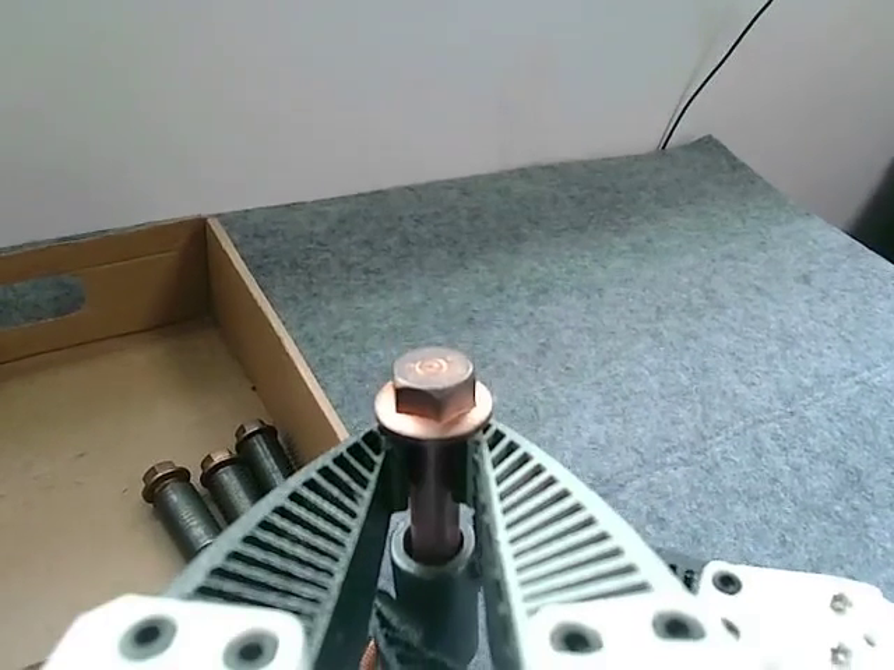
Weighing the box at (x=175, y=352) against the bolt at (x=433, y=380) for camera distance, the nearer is the bolt.
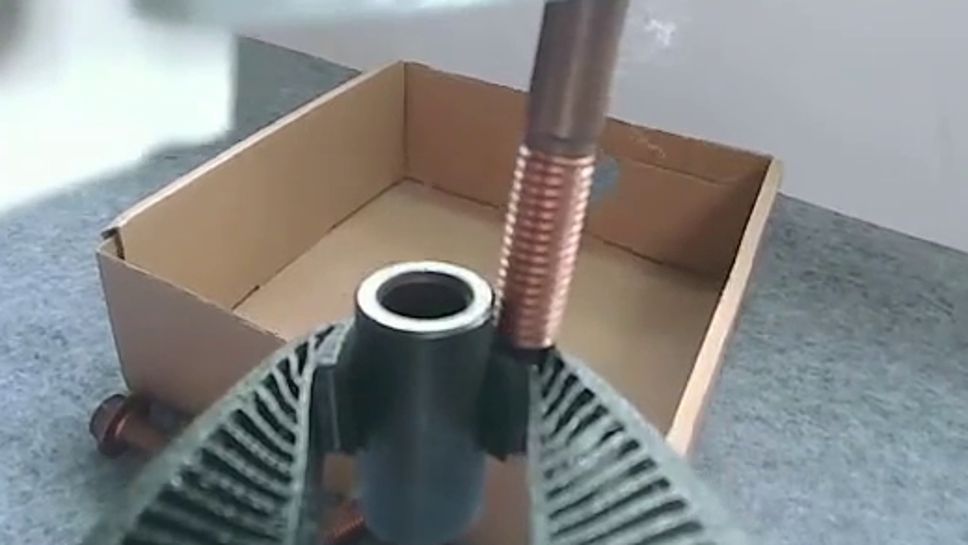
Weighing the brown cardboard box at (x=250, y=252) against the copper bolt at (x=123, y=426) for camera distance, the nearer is the copper bolt.
